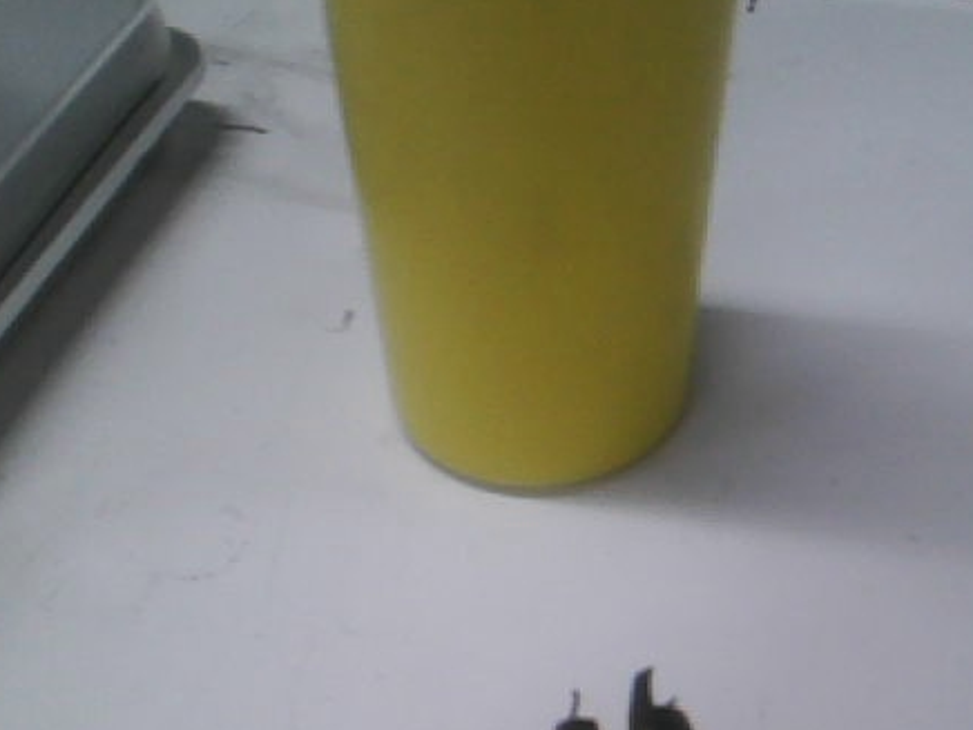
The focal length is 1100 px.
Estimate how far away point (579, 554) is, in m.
0.21
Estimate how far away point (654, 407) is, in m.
0.22
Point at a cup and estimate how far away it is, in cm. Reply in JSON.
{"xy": [530, 130], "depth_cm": 16.8}
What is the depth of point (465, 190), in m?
0.18
